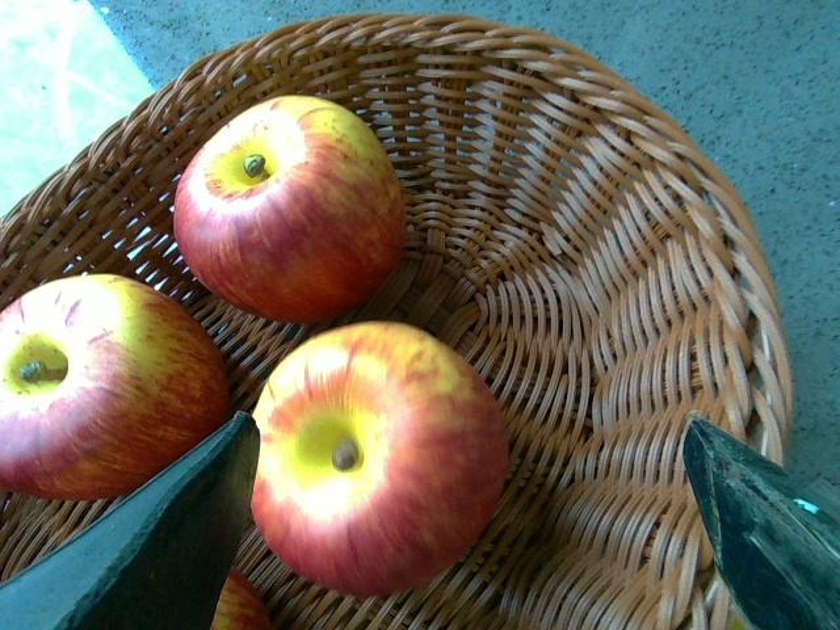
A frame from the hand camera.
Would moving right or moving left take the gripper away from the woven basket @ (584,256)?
left
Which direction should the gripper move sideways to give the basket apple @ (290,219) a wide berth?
right
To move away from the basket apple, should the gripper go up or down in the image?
down
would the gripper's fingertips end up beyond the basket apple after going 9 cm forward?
Yes
